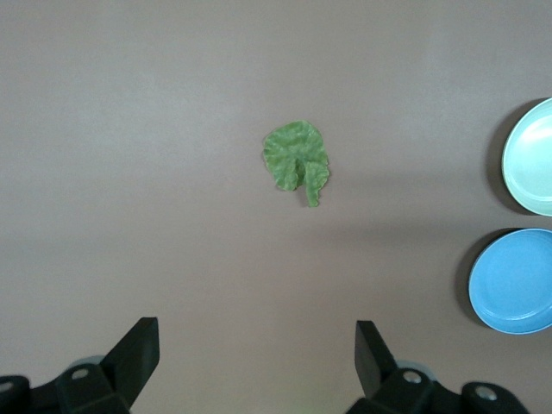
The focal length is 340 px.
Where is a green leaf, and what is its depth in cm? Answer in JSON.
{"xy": [296, 157], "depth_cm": 55.3}
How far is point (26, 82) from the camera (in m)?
0.534
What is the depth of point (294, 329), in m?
0.613
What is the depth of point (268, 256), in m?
0.589
